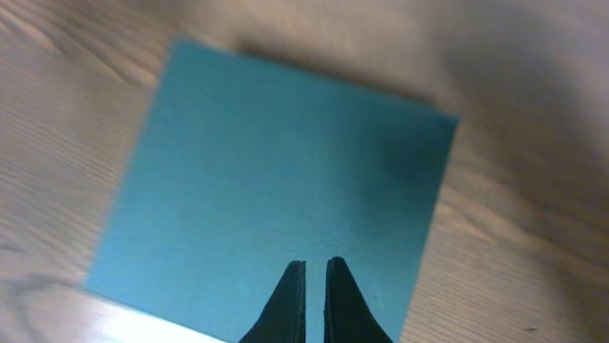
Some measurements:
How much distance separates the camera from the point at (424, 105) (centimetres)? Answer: Approximately 29.4 centimetres
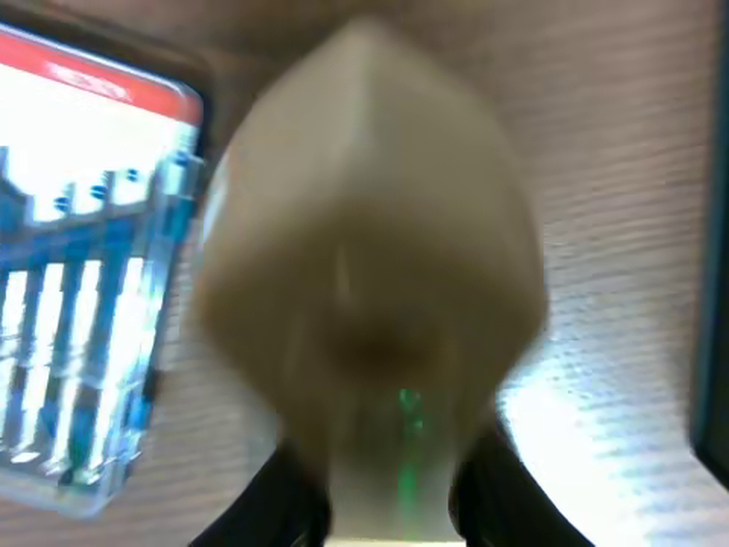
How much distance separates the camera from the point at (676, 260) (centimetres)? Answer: Approximately 14.0 centimetres
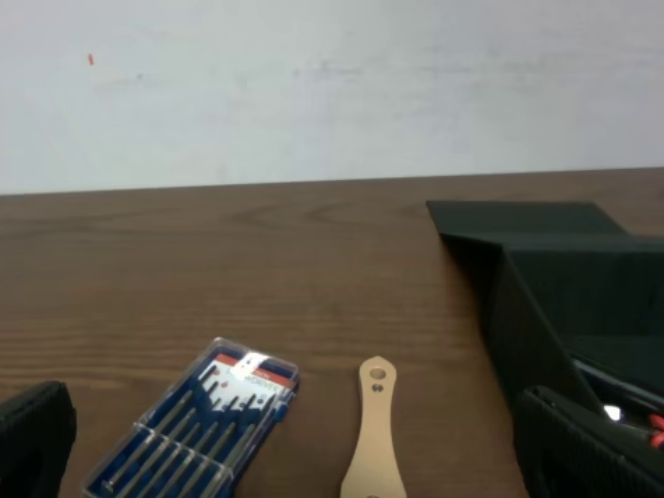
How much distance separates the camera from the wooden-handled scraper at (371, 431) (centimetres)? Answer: Approximately 26.7 centimetres
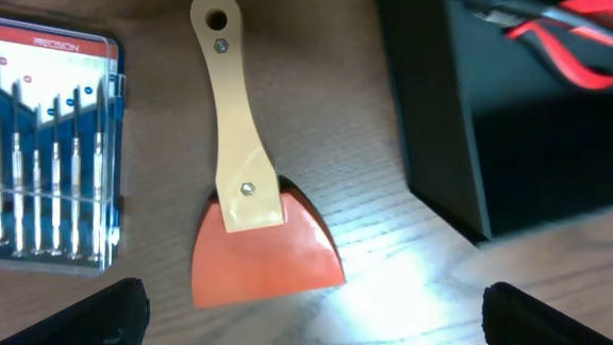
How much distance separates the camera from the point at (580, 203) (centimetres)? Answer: Approximately 14.9 centimetres
